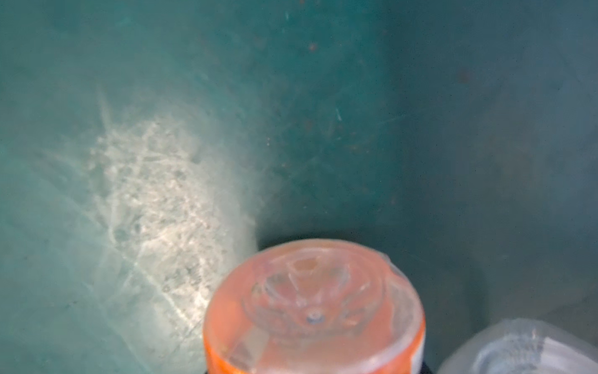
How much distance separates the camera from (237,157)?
3.96 inches

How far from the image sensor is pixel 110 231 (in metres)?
0.10

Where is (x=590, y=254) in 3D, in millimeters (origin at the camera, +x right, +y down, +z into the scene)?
(128, 28, 117)

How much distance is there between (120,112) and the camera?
0.314ft

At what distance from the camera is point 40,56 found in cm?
9.1

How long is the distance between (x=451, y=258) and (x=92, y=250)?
0.454 feet

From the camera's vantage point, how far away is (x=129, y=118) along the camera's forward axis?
0.315ft

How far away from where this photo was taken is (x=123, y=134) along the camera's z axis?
0.318ft

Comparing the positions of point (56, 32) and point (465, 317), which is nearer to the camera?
point (56, 32)

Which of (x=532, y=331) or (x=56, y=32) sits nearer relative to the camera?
(x=56, y=32)

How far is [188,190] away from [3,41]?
0.07 metres

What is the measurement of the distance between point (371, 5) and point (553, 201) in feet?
0.34

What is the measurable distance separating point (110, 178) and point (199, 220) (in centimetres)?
3.2

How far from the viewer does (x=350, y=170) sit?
103 mm

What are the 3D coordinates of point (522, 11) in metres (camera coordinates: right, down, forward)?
(0.078, -0.057, 0.095)

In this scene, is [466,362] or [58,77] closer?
[58,77]

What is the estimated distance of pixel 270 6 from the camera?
0.09m

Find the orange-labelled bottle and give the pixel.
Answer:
(313, 329)
